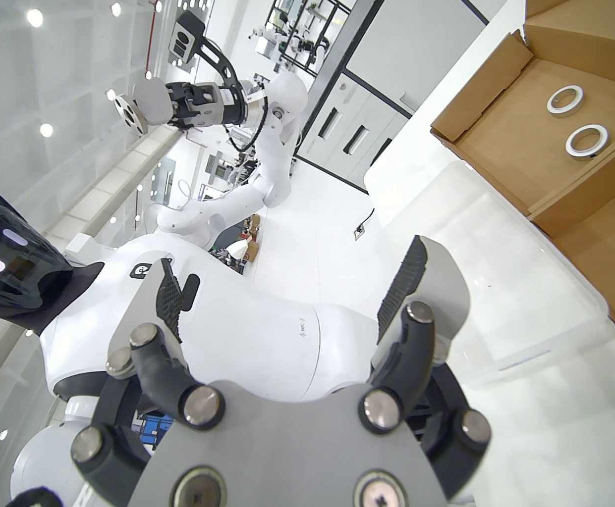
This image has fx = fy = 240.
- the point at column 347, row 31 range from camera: 782 millimetres
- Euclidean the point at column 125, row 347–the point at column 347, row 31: 1098 millimetres
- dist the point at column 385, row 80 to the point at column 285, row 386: 970 millimetres
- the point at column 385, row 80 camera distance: 798 millimetres
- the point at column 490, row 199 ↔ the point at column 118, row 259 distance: 656 millimetres
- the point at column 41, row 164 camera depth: 3120 millimetres
